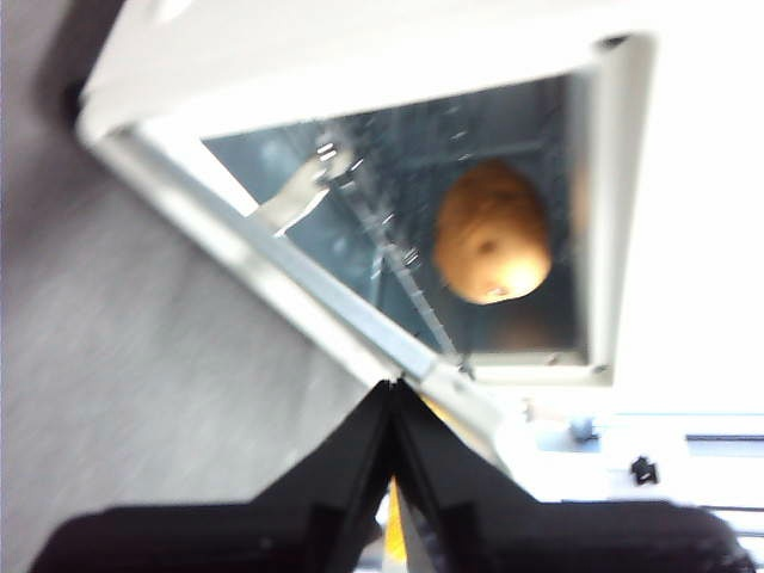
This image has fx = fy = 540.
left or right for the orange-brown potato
Right.
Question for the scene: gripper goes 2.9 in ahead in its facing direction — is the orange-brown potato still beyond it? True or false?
True.
